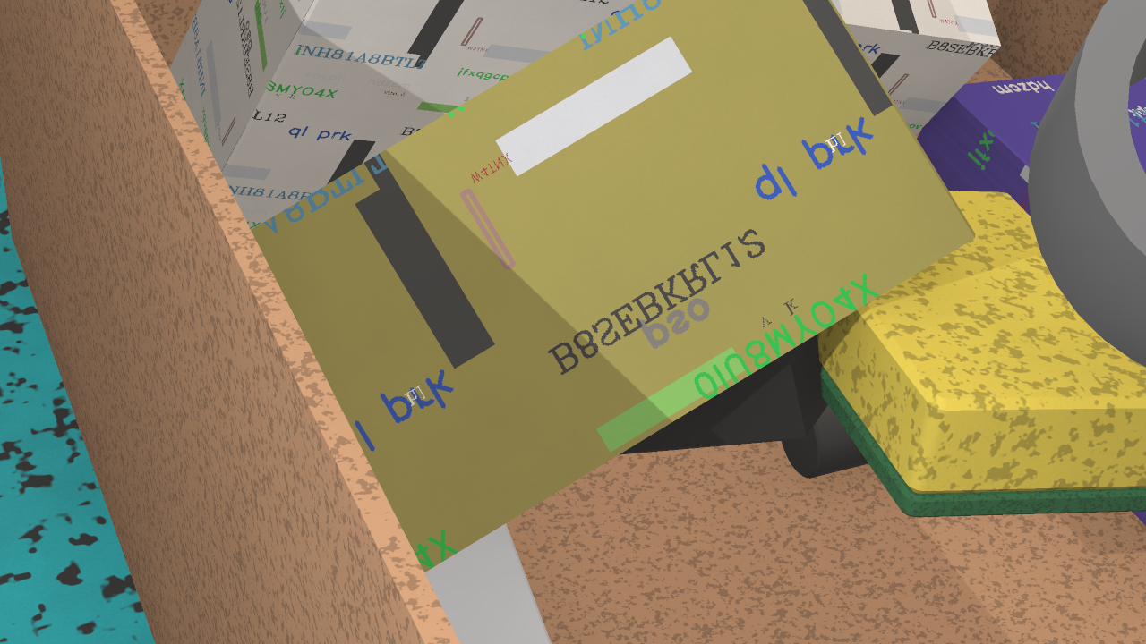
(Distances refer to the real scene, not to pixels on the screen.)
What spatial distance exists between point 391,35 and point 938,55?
16.3cm

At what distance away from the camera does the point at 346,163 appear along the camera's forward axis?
63.1 centimetres

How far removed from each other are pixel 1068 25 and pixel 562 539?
0.321m

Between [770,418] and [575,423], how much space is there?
2.04 inches

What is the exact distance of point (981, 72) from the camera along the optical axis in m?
0.886

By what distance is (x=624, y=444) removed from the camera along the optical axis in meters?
0.523

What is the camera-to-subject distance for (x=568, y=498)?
2.189 ft

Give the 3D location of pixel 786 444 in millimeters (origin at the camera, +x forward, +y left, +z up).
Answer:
(683, -66, -38)

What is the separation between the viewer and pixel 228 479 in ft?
1.449

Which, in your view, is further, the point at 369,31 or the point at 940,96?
the point at 940,96

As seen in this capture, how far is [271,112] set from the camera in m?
0.602

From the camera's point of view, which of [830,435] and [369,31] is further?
[830,435]

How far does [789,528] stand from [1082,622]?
9.0 cm

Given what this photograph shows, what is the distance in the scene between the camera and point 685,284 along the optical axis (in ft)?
1.726

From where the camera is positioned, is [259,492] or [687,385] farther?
[687,385]

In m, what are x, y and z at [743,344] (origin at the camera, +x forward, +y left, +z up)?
(0.526, -0.041, -0.005)

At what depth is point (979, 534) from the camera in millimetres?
660
